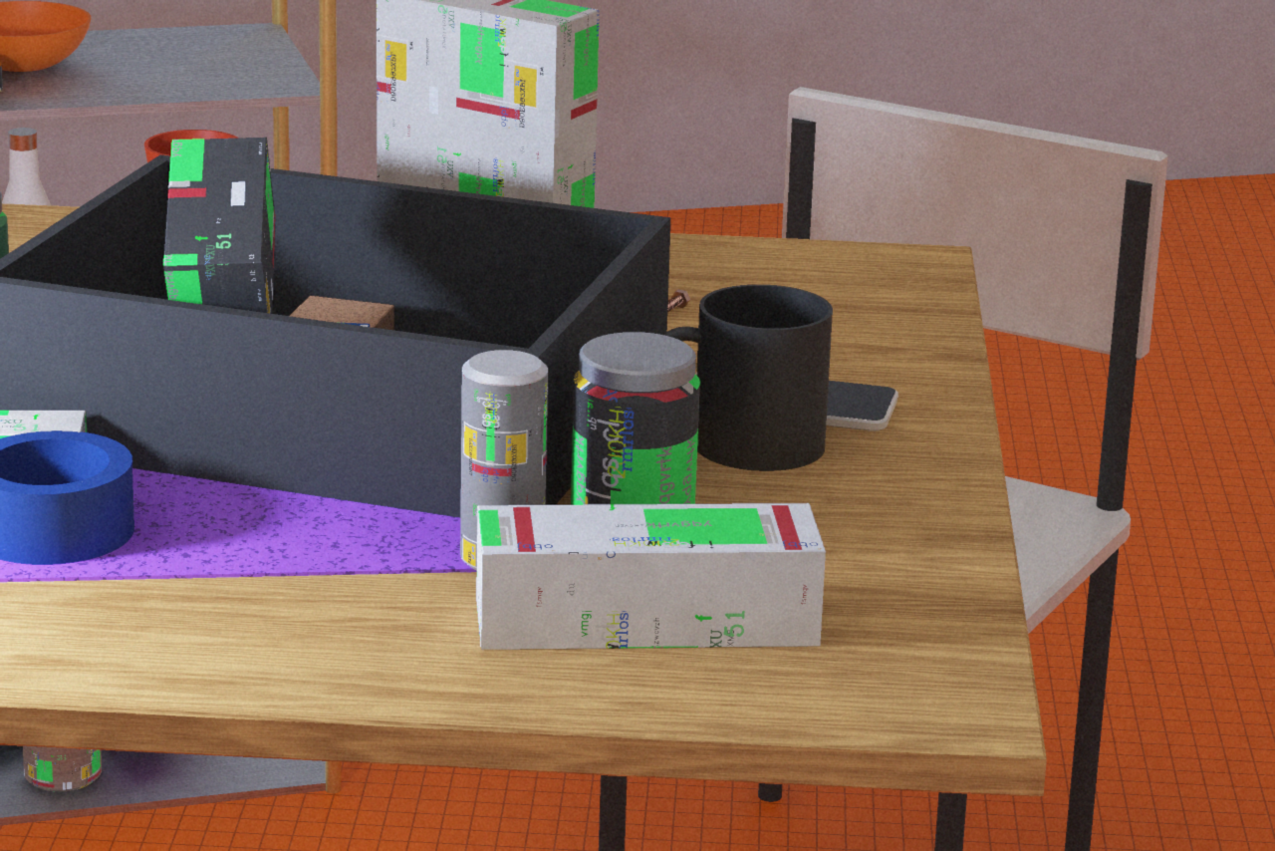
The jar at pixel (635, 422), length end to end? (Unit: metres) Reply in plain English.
Maybe 0.11 m.
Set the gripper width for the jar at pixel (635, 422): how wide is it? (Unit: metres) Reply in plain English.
0.08 m wide.
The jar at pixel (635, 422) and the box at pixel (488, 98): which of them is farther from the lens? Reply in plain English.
It's the box.
